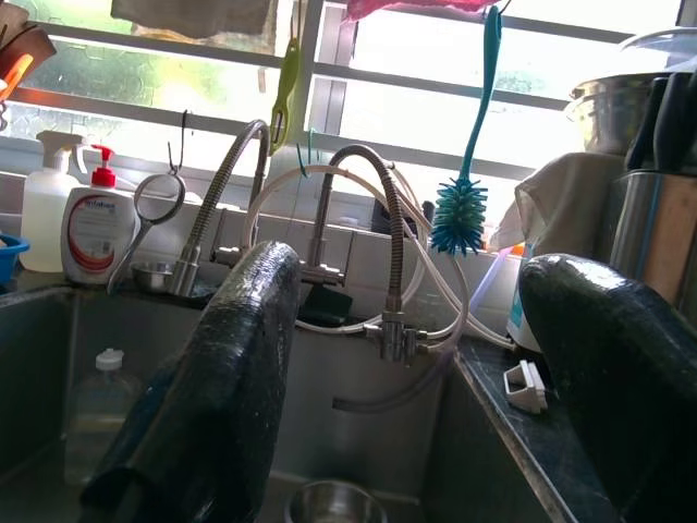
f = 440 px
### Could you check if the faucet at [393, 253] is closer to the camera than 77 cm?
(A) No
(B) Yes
(B)

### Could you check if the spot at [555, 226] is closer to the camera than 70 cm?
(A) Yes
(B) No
(A)

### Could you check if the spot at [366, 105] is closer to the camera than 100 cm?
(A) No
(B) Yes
(B)

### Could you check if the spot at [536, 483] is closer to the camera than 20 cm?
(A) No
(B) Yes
(A)

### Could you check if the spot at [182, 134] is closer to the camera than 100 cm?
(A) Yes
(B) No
(A)

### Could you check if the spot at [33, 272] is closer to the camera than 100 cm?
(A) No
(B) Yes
(B)

